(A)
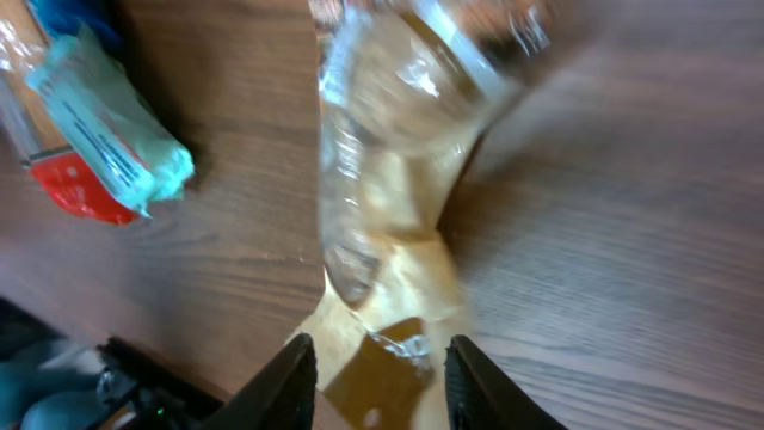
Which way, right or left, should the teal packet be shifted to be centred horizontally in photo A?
right
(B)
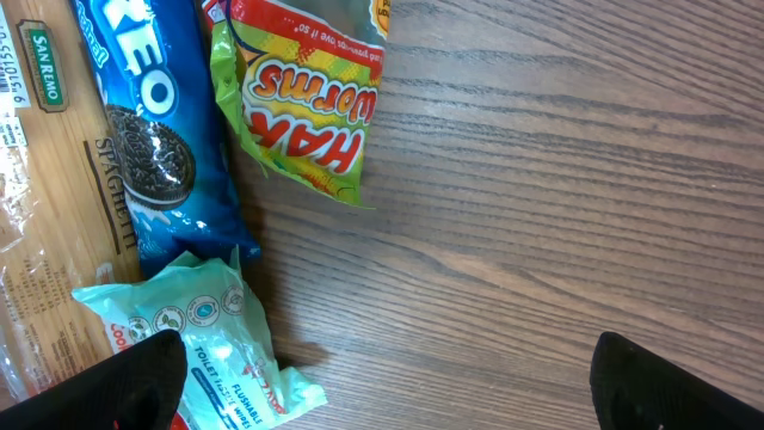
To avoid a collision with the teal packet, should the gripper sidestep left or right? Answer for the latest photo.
right
